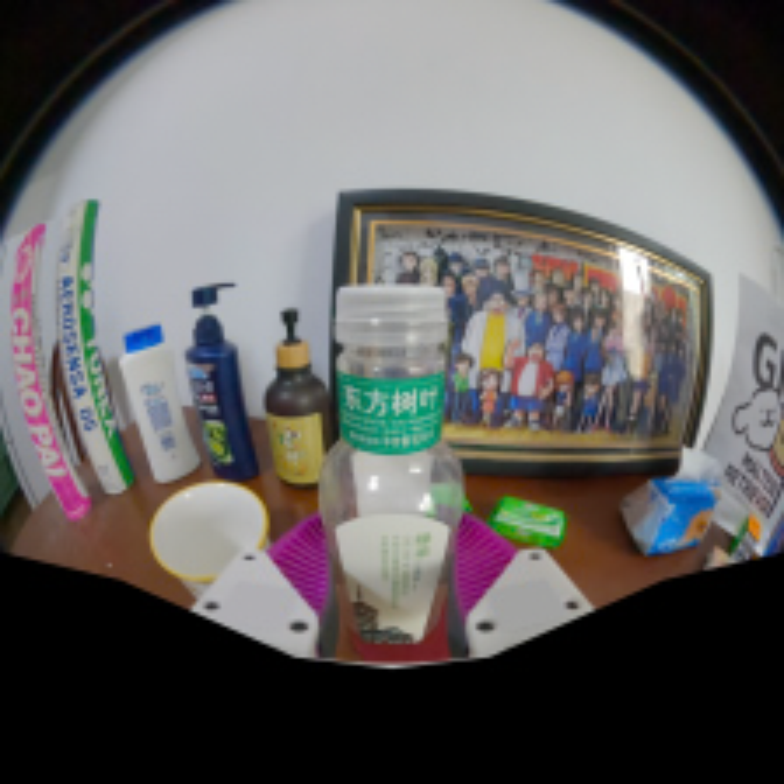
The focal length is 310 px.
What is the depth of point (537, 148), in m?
0.291
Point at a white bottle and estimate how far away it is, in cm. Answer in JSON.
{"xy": [159, 404], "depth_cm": 28.4}
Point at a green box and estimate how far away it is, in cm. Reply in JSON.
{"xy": [526, 519], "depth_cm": 26.9}
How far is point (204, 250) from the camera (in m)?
0.399
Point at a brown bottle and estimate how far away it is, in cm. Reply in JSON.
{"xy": [299, 414], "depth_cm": 29.5}
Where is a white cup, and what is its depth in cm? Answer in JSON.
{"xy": [208, 530], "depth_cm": 19.3}
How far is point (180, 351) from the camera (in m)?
0.470
